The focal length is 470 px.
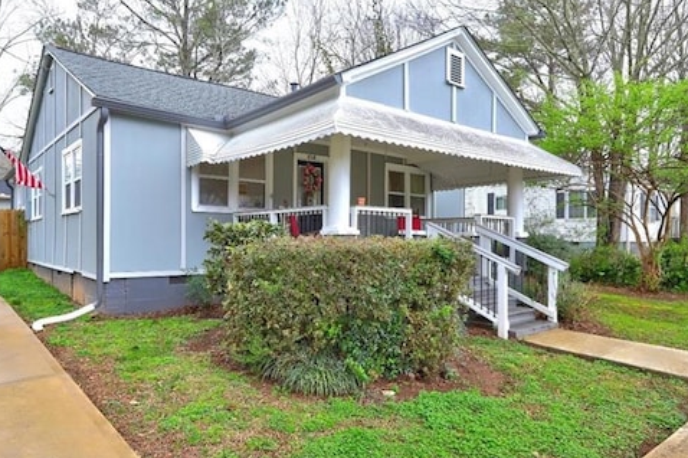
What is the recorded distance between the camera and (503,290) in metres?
6.91

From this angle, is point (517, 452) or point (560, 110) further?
point (560, 110)

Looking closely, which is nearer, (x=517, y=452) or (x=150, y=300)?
(x=517, y=452)

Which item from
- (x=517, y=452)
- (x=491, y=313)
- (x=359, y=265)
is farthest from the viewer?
(x=491, y=313)

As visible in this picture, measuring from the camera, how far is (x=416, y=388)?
4.44m

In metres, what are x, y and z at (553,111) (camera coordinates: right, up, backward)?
(5.23, 2.95, -12.41)

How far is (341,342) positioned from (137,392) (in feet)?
6.31

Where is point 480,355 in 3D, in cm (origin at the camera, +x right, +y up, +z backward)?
(161, -151, -570)

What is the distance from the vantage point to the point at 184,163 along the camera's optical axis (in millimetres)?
8629

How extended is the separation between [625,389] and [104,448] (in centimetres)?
475

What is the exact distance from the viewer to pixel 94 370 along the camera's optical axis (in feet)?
15.4

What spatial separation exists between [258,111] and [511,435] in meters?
6.77

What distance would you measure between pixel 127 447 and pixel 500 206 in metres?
22.3

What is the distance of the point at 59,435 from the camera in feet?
10.2

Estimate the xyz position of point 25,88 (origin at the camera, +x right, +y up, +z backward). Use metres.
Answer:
(-13.73, 6.04, -19.13)

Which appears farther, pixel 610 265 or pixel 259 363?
pixel 610 265

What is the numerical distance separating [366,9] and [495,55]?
6.25 m

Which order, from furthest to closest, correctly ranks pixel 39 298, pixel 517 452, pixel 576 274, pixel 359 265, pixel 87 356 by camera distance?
pixel 576 274 → pixel 39 298 → pixel 87 356 → pixel 359 265 → pixel 517 452

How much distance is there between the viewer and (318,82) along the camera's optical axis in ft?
25.6

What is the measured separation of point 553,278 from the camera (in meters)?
7.80

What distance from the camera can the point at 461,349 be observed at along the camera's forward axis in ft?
18.4

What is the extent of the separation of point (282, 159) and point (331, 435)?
7.52 m

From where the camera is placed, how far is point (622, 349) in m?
6.37
